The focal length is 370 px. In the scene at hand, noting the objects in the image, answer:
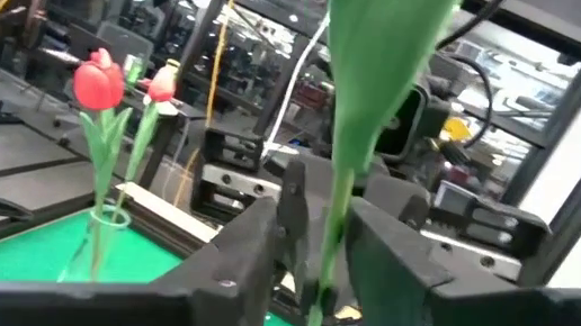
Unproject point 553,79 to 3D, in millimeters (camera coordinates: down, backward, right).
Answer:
(-698, -3069, 2179)

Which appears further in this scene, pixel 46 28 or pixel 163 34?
pixel 163 34

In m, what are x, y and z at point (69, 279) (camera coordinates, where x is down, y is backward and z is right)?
(0.141, -0.430, -0.267)

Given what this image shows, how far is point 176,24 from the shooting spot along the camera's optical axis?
315.5cm

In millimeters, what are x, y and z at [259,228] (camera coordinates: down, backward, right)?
(15, -83, -7)

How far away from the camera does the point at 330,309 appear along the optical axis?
12.7cm

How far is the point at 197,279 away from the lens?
0.061 meters

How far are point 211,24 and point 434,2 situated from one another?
10.688 feet

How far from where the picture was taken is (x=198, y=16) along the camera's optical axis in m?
3.072

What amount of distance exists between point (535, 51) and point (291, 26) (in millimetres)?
2043

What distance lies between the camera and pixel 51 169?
2210 mm

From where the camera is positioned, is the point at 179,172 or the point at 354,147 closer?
the point at 354,147

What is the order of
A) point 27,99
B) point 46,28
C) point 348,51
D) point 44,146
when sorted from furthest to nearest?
point 27,99 → point 44,146 → point 46,28 → point 348,51

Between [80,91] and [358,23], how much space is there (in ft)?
1.029

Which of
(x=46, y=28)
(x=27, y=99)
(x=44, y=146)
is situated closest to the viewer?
(x=46, y=28)

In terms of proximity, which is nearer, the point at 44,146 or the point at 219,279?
the point at 219,279

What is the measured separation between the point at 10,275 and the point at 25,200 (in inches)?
67.45

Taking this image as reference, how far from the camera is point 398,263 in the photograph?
7.2 centimetres

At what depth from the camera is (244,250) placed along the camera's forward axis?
73 mm

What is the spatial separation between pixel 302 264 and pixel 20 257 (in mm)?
506

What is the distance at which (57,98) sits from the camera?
290.1cm

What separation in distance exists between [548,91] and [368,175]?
11.931ft

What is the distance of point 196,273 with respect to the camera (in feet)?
0.206
